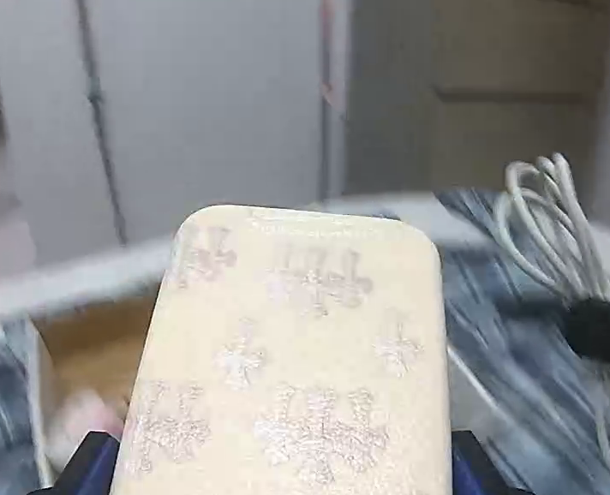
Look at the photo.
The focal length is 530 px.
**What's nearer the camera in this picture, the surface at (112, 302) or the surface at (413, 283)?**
the surface at (413, 283)

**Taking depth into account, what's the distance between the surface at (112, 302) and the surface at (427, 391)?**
27.8 cm

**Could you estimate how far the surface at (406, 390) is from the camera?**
11.3 cm

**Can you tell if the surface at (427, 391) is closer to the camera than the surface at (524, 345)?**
yes

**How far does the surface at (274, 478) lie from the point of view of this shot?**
9.9 cm

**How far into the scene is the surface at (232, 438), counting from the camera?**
10.4 cm

